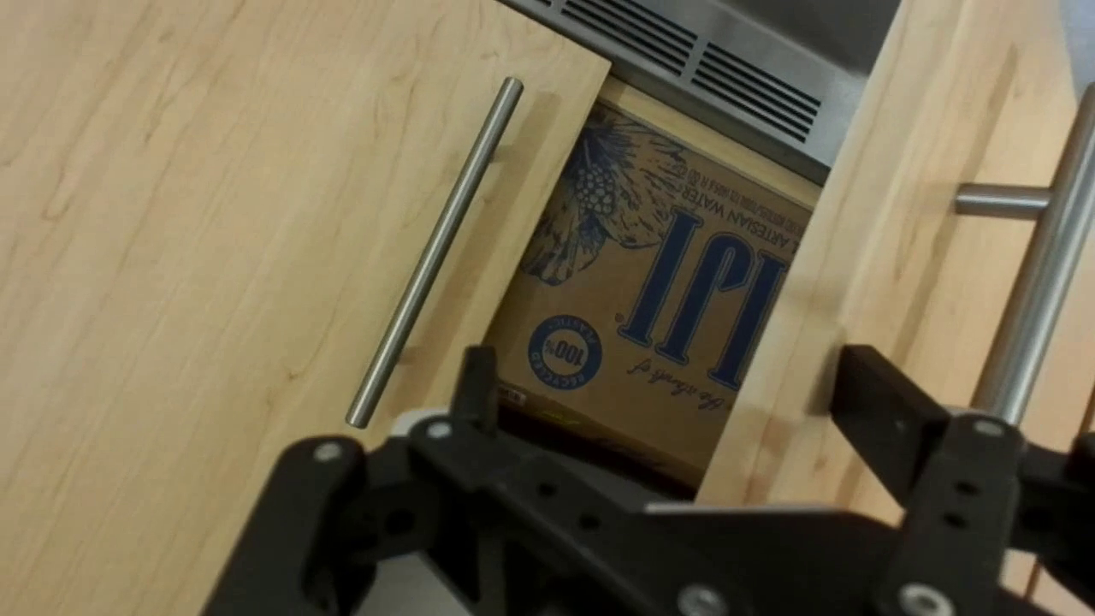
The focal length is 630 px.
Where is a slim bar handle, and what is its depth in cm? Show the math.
Location: (363, 407)
Edges: (354, 425), (516, 79)
Size in pixels = √((516 - 354)² + (425 - 79)²) = 382 px
True size ≈ 19.6 cm
Depth = focal length × true size / size in pixels = 630 × 19.6 / 382 = 32.3 cm
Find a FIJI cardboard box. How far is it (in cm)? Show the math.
Location: (629, 323)
Edges: (581, 435), (704, 153)
Size in pixels = √((704 - 581)² + (435 - 153)²) = 308 px
True size ≈ 19.7 cm
Depth = focal length × true size / size in pixels = 630 × 19.7 / 308 = 40.3 cm
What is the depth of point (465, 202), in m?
0.324
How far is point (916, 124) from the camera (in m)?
0.160
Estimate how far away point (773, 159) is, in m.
0.408
